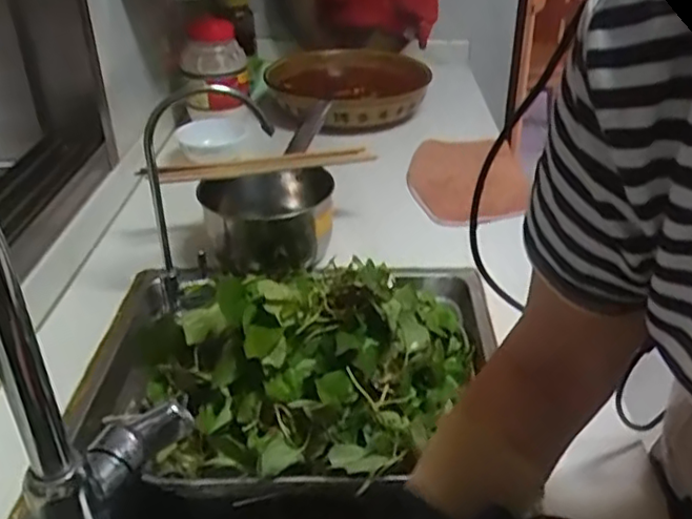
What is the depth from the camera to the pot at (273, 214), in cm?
81.4
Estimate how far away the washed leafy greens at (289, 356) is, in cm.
62.5
